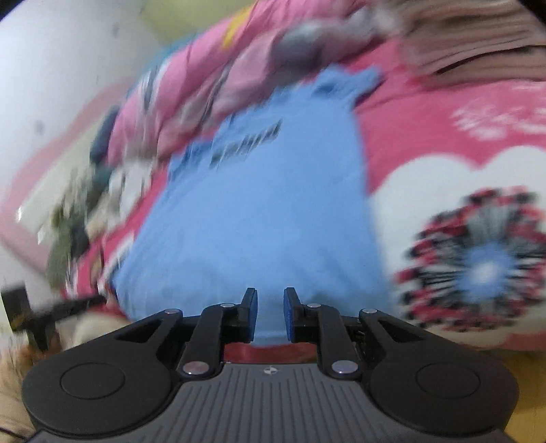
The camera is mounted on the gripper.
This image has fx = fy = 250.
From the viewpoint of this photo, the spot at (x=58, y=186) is 1012 millimetres away.
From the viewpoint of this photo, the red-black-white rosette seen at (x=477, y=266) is 137 millimetres away.
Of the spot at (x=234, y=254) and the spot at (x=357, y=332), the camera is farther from the spot at (x=234, y=254).
